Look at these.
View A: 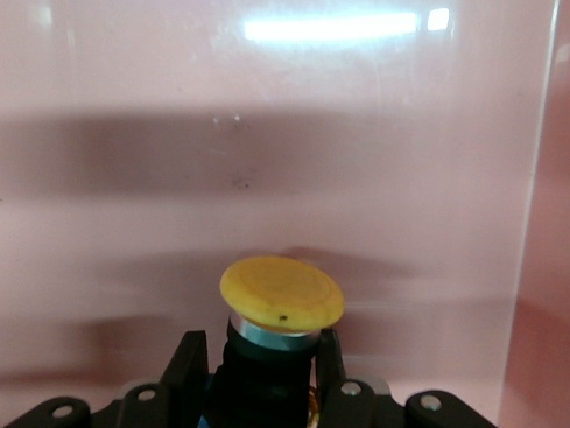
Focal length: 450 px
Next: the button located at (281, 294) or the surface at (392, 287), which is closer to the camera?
That's the button located at (281, 294).
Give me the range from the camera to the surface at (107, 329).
Close to 17.7 cm.
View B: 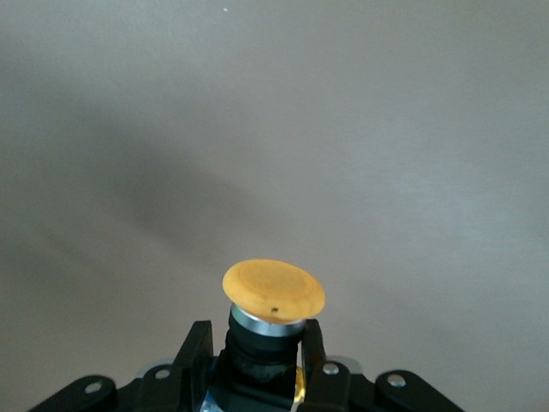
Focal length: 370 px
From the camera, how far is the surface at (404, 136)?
Somewhere near 31.9 cm.
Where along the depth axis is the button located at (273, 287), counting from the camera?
It's roughly 13.8 cm from the lens.
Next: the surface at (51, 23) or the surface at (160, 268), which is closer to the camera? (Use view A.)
The surface at (51, 23), it seems.
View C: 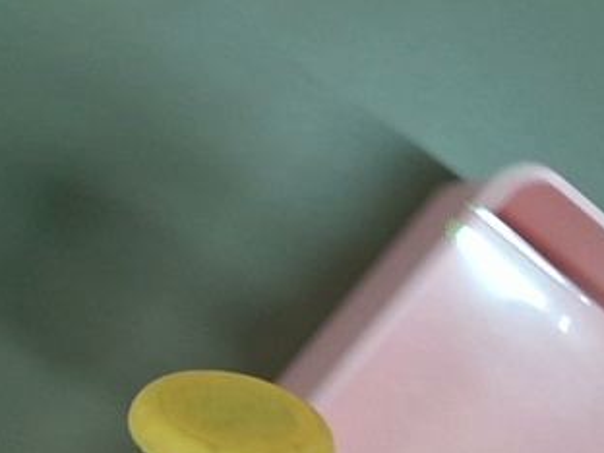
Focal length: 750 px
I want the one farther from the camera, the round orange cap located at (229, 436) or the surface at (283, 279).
The surface at (283, 279), I'd say.
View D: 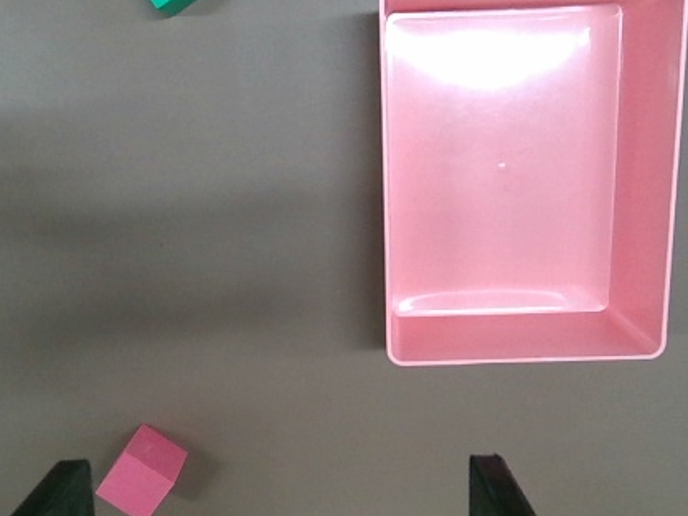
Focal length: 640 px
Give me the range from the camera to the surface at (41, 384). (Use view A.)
18.4 cm from the camera.
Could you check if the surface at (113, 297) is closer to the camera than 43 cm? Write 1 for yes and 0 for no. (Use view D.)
0
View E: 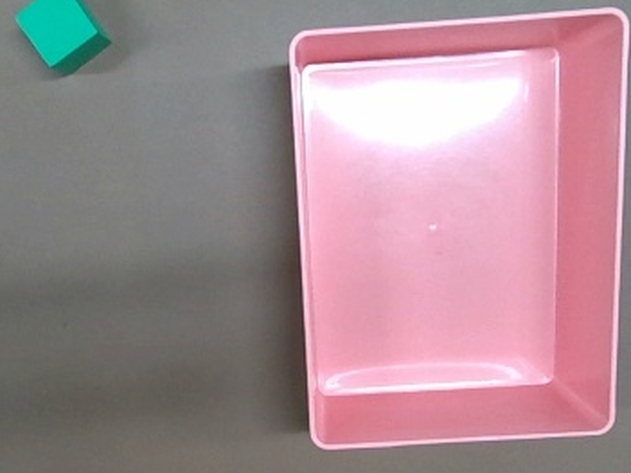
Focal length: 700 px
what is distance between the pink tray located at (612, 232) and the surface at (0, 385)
My estimate is 55.3 cm.
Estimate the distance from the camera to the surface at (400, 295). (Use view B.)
Looks like 34.4 cm.
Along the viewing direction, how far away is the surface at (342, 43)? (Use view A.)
It's roughly 14.7 cm from the lens.
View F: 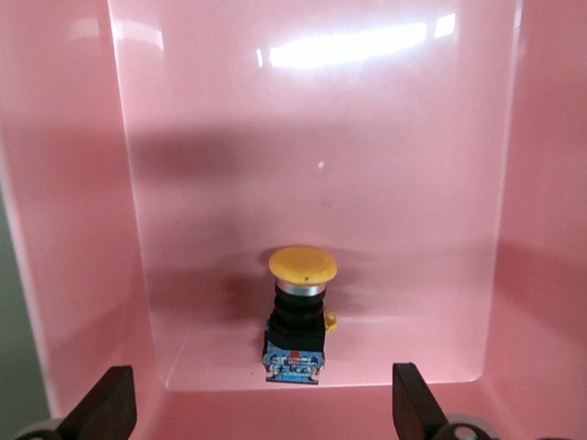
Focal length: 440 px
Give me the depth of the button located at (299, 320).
Around 25.1 cm.
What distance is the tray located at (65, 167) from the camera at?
About 19.1 cm.
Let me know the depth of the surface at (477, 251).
Approximately 27.0 cm.
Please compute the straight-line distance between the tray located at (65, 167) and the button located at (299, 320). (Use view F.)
14.4 cm or so.
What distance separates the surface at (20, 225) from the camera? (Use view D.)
It's 64.2 cm away.
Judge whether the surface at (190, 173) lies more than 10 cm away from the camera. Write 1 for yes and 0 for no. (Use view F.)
1
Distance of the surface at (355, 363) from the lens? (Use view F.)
Somewhere near 29.3 cm.
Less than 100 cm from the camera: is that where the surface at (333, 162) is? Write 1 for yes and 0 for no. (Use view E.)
1
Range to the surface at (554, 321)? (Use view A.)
About 15.2 cm from the camera.
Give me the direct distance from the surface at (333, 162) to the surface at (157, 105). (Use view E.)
Looks like 16.2 cm.
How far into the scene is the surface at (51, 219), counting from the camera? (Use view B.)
I'd say 35.3 cm.
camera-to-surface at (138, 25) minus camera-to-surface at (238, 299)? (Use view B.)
18.3 cm behind.
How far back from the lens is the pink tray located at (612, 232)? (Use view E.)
Estimated at 55.3 cm.
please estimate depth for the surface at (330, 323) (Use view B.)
The camera is 35.3 cm from the surface at (330, 323).
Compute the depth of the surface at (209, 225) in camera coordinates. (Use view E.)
About 62.7 cm from the camera.
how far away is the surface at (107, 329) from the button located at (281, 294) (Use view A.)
They're about 7.9 cm apart.
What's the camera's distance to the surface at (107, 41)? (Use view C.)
33.7 cm, roughly.
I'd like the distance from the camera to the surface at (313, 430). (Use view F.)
Maybe 26.7 cm.
